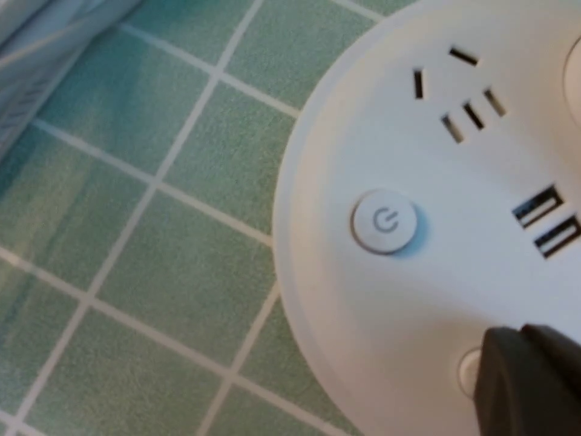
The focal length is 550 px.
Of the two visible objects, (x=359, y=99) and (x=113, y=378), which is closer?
(x=359, y=99)

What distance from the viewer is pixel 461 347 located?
0.402 ft

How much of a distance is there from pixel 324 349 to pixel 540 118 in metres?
0.07

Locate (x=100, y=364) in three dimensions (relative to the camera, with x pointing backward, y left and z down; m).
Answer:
(-0.156, 0.054, 0.041)

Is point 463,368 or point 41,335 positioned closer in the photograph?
point 463,368

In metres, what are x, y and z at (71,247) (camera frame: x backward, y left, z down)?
(-0.162, 0.064, 0.009)

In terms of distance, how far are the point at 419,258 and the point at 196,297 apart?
6.7cm

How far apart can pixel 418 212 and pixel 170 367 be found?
8.2 centimetres

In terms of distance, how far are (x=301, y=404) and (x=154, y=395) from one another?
1.62 inches

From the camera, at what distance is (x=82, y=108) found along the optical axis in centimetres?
16.9

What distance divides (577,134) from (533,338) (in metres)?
0.05

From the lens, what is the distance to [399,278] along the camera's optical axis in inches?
4.92

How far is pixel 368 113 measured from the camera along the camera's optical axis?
13.3 centimetres

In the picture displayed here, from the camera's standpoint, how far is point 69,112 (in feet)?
0.55

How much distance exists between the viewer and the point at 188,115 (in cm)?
16.8

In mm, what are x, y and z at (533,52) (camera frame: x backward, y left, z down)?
(-133, -59, -40)

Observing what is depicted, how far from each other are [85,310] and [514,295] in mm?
115

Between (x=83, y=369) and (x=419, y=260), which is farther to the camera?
(x=83, y=369)

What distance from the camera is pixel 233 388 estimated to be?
0.506 ft

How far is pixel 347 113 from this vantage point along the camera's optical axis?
134mm

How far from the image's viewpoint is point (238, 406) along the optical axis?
0.503ft
